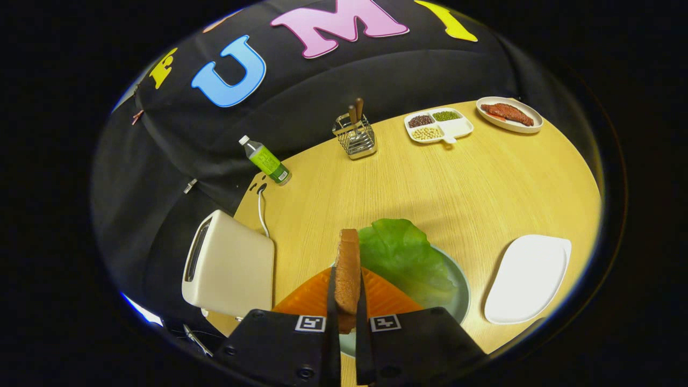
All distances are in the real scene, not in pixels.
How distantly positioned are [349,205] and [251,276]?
0.242 m

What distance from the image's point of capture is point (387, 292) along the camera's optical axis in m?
0.101

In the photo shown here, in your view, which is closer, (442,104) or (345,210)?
(345,210)

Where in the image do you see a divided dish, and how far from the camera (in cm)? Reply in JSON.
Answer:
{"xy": [438, 126], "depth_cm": 33.7}

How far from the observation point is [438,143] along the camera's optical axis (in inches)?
13.09

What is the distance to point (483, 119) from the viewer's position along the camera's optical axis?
0.303 meters

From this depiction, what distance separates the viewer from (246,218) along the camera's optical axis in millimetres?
518

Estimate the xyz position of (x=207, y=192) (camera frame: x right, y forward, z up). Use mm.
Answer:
(-855, 820, 59)

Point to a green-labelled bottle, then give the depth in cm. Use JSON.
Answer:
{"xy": [266, 160], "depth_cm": 47.9}

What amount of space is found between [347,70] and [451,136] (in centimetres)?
38.7

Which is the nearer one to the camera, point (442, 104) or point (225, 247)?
point (225, 247)

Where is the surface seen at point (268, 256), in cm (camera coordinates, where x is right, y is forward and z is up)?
(-16.2, 31.4, -12.9)

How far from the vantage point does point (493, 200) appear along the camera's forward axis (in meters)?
0.202

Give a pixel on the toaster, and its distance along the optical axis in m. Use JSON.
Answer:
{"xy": [228, 269], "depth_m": 0.217}

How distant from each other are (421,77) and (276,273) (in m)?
0.736

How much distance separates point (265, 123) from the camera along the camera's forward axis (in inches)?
22.41

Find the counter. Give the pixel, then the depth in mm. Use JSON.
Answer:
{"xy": [430, 183], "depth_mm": 284}

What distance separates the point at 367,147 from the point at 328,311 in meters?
0.392

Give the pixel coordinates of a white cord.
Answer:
[260,213]

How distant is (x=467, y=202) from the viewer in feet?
0.741

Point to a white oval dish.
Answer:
(509, 114)

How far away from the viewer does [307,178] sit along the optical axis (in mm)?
490

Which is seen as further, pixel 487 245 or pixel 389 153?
pixel 389 153
